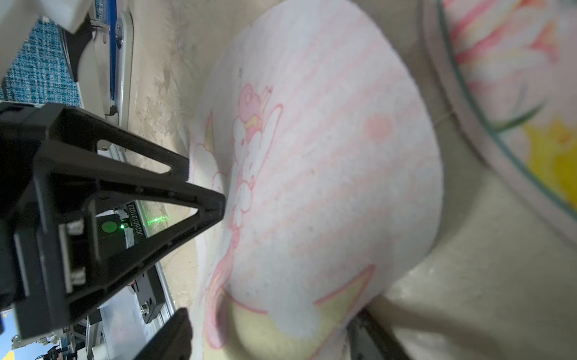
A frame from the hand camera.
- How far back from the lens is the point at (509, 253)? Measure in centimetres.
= 6.7
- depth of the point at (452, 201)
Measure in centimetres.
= 7.4
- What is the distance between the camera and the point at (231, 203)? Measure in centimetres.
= 13.7
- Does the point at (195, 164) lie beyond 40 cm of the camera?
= nope
